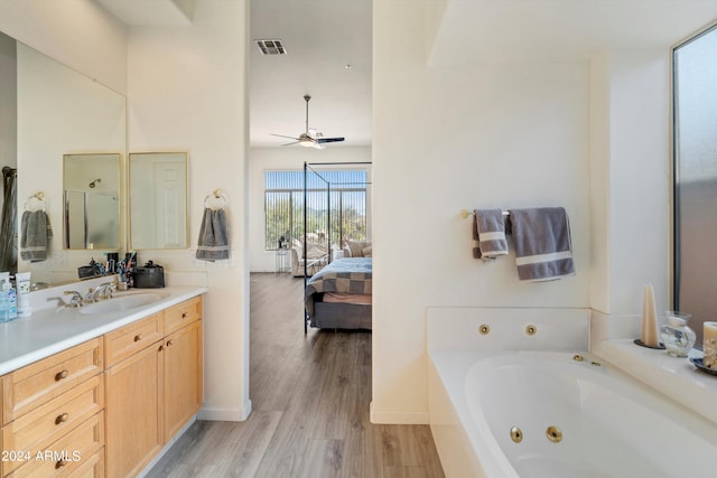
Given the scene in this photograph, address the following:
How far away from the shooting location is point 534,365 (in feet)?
5.61

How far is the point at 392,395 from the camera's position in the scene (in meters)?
2.03

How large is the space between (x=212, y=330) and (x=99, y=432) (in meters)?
0.82

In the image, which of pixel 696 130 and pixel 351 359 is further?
pixel 351 359

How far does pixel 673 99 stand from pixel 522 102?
2.60 ft

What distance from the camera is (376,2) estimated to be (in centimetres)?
202

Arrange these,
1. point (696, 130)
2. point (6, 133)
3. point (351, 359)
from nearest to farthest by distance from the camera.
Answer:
point (6, 133)
point (696, 130)
point (351, 359)

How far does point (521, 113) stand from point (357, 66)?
8.22 feet

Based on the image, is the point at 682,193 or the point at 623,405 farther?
the point at 682,193

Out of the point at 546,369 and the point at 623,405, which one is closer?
the point at 623,405

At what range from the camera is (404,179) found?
6.58ft

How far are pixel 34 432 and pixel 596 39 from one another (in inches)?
119

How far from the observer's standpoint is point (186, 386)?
1.86 m

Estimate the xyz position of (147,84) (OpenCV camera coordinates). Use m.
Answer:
(-1.42, -1.04, 2.08)

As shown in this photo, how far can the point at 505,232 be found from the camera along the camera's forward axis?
6.36 ft

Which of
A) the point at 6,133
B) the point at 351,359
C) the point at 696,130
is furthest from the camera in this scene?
the point at 351,359

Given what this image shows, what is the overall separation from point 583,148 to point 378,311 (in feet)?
5.44

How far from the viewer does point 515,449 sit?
5.01 ft

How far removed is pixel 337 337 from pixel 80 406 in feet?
8.45

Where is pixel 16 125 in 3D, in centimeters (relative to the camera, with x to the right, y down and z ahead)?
(-160, -53, 145)

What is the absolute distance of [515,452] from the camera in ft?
4.97

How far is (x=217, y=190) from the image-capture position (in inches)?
81.1

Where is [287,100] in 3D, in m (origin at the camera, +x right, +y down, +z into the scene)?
(-1.11, -2.17, 4.83)
